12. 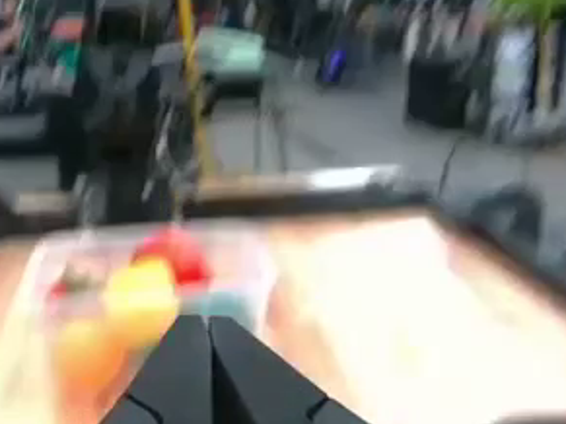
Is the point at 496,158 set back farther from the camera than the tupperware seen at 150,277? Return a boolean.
true
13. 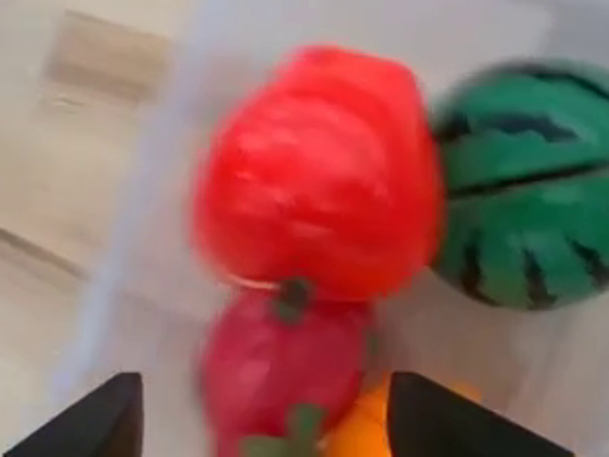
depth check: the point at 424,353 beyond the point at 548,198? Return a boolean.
true
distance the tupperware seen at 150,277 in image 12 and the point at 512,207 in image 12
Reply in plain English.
Close to 18.8 in.
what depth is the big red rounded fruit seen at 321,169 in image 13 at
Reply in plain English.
Roughly 5.5 in from the viewpoint.
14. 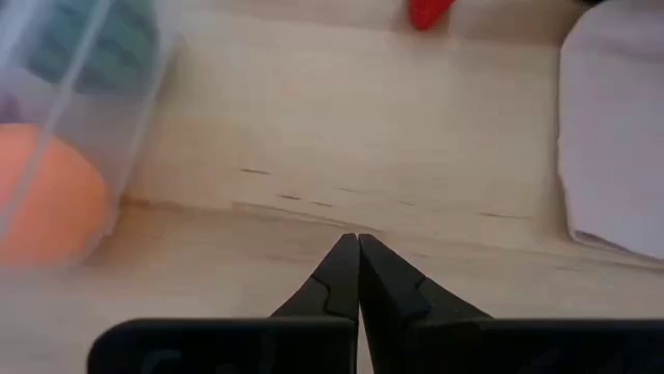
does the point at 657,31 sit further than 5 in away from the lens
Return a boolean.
true
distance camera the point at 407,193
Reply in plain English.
It's 6.2 in away.
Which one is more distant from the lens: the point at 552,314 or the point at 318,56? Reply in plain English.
Probably the point at 318,56.
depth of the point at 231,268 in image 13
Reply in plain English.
The camera is 5.9 in from the point at 231,268 in image 13.
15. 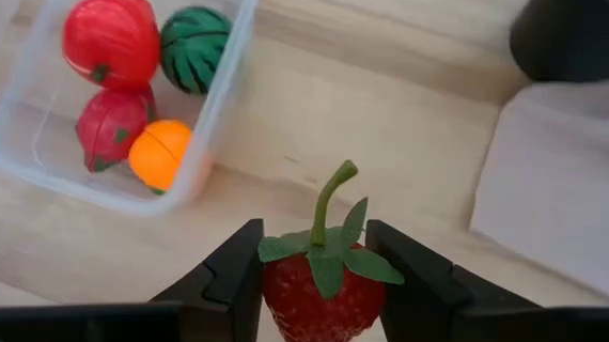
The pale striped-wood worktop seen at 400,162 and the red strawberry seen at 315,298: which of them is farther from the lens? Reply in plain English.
The pale striped-wood worktop is deeper.
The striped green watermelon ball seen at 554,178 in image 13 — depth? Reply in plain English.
6.0 in.
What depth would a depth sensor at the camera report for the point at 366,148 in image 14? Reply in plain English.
About 6.5 in from the camera.
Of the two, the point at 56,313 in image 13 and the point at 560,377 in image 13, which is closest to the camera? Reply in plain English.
The point at 560,377 in image 13, I think.
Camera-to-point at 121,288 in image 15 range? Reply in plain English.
Depth: 10.0 in.
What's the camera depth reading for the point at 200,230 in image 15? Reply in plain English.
I'd estimate 10.4 in.
